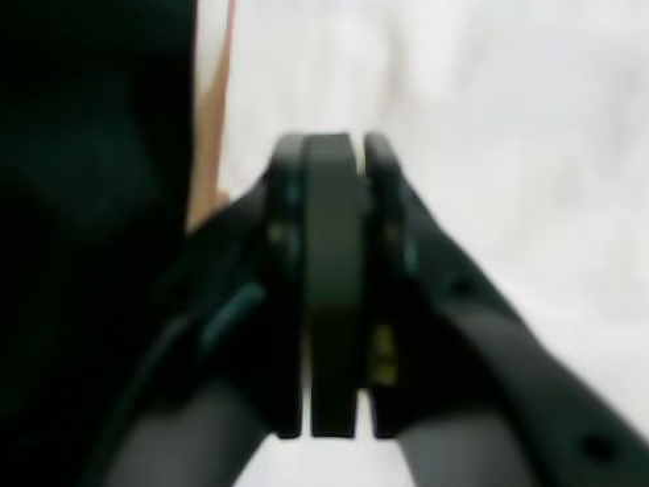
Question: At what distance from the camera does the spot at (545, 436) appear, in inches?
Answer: Depth: 2.6 inches.

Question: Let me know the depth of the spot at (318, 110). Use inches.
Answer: It's roughly 6.6 inches from the lens.

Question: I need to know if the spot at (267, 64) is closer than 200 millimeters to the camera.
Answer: Yes.

